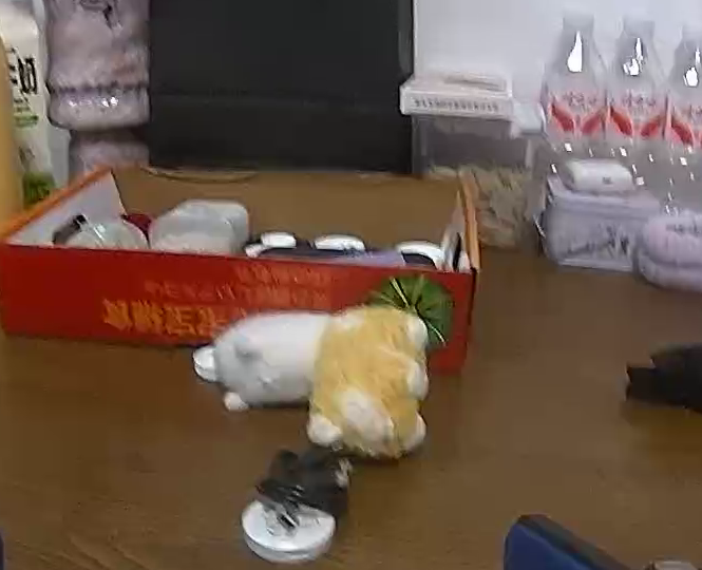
What's the as-the-crow-flies distance from the point at (675, 328) to the point at (185, 466)? I need it in centimetres. No need to be exact. Return JSON.
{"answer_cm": 38}
What's the as-the-crow-flies distance from the point at (619, 50) to the point at (698, 417)? I need it in centimetres. No need to be exact. Return JSON.
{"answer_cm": 42}
What's the as-the-crow-flies distance from the point at (220, 540) to the point at (88, 550)? I need it in centimetres. No need to be exact. Return JSON.
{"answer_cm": 6}
I want the one farther from the camera, the point at (675, 328) or the point at (619, 50). Return JSON.
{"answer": "point at (619, 50)"}
Distance of the point at (220, 540) from the lens? I need it in centimetres. No need to be exact. Return JSON.
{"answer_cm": 34}
Find which of the point at (550, 49) and the point at (185, 466) lies farther from the camera. Return JSON.
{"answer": "point at (550, 49)"}
What is the distance between the camera and the point at (88, 550)? I need it in centimetres. No need to be exact. Return JSON.
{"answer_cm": 32}
What distance separates the point at (698, 417) from the camera? I need it in centimetres. No need to be exact. Return JSON.
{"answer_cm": 45}
